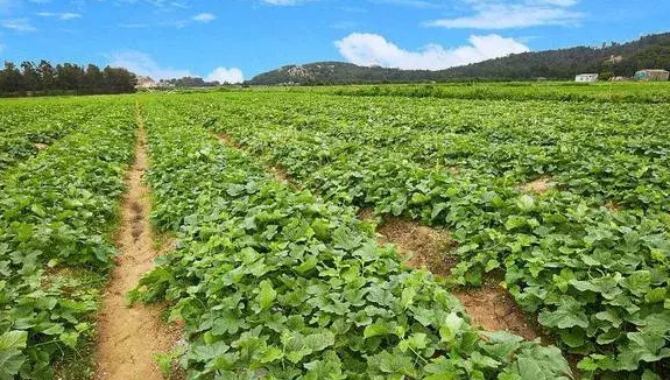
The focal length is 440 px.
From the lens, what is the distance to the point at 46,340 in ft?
15.0

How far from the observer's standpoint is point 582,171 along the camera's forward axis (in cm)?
985

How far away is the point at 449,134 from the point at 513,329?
10.9m

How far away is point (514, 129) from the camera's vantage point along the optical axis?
16.0 metres

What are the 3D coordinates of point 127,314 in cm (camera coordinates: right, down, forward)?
(-276, 165, 580)

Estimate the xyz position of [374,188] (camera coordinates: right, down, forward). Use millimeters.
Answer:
(807, -36, 8956)

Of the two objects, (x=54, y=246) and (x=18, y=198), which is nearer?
(x=54, y=246)

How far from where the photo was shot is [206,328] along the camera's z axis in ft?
14.7

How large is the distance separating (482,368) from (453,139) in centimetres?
1147

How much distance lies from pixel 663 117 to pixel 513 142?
9823 mm

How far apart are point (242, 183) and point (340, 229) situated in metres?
3.60

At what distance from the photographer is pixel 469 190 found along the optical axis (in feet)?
25.7

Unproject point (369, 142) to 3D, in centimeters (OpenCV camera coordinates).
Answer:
(125, -169, 1574)

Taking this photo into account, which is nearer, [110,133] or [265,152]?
[265,152]

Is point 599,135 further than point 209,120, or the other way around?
point 209,120

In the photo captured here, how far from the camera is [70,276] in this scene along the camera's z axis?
6.29 m

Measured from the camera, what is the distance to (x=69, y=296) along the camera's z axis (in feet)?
19.1

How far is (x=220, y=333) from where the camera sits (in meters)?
4.29

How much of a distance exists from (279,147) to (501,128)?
8.43 m

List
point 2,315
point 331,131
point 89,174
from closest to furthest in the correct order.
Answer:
point 2,315
point 89,174
point 331,131

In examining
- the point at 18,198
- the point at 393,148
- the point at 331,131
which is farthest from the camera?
the point at 331,131

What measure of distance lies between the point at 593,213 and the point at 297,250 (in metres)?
4.58

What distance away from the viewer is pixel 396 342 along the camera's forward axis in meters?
4.18
